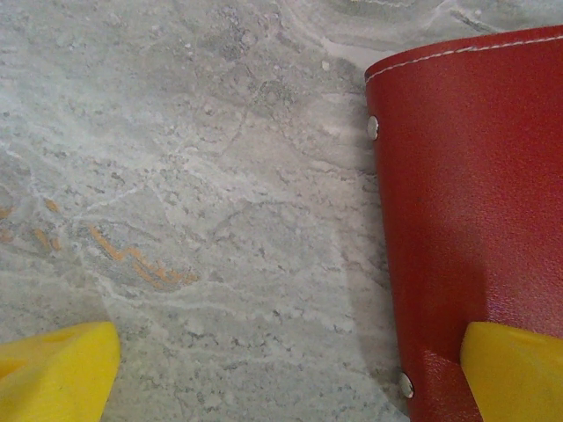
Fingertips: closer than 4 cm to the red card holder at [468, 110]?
nope
